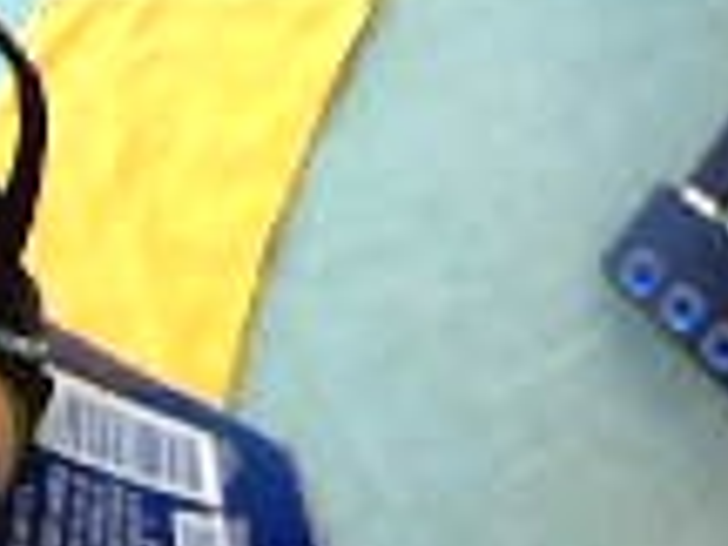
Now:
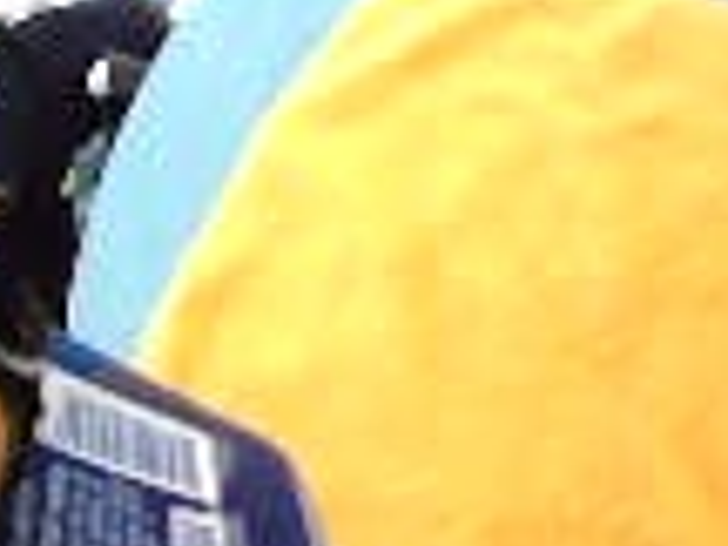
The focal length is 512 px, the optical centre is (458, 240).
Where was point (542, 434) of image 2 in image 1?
[90, 254]
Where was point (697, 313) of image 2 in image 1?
[154, 156]
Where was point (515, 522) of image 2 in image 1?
[82, 311]
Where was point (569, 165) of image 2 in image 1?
[105, 98]
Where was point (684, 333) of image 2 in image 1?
[148, 170]
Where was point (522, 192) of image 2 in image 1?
[83, 123]
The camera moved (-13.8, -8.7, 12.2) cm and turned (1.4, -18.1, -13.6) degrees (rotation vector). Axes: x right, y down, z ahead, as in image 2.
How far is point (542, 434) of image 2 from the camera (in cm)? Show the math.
Same point in image 1: (90, 254)
Lens distortion: too large to triangulate
Depth by eye ≈ 16.0 cm
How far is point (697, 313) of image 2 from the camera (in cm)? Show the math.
Same point in image 1: (154, 156)
Lens distortion: too large to triangulate
Depth by eye ≈ 15.3 cm
